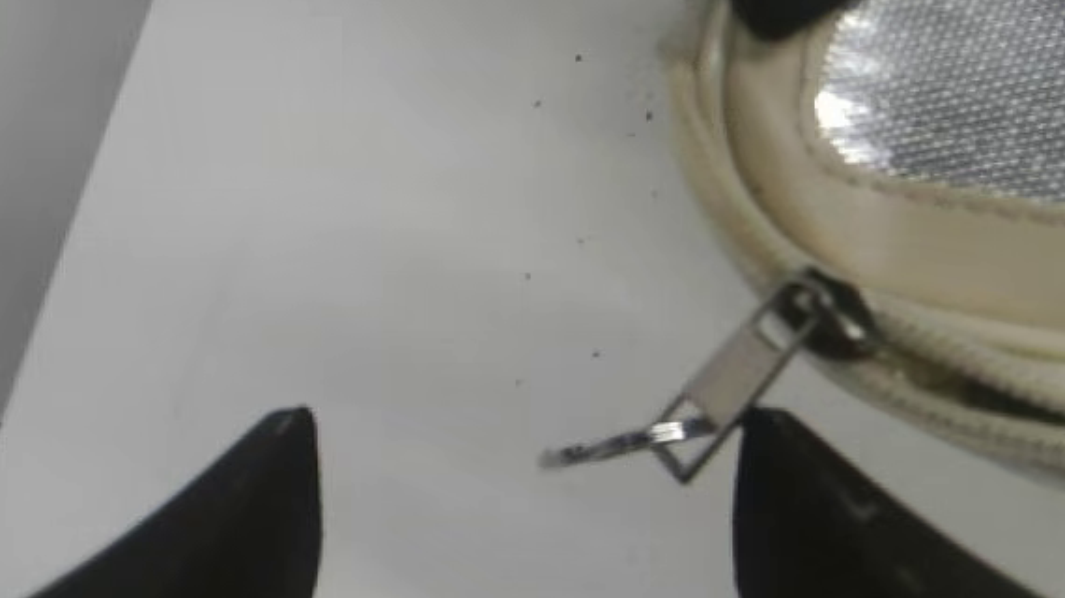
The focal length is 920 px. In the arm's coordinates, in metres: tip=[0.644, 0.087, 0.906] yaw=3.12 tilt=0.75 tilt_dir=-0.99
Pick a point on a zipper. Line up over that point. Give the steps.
Zipper: pixel (819, 314)
Where the gripper would land: (766, 470)
Gap right in the image ≈ 0.039 m
Gap up in the image ≈ 0.022 m
Image right, in the arm's axes = (cos(yaw), sin(yaw)) = (cos(3.12), sin(3.12)) = (-1.000, 0.022)
Image up, in the arm's axes = (-sin(yaw), cos(yaw)) = (-0.022, -1.000)
Move = gap right × image right + gap up × image up = 0.039 × (-1.000, 0.022) + 0.022 × (-0.022, -1.000) = (-0.039, -0.021) m
New position = tip + move = (0.644, 0.087) + (-0.039, -0.021) = (0.605, 0.066) m
Length of the move = √((-0.039)² + (-0.021)²) = 0.044 m
Already lined up (within 0.02 m)? 0.044 ≥ 0.02, so no
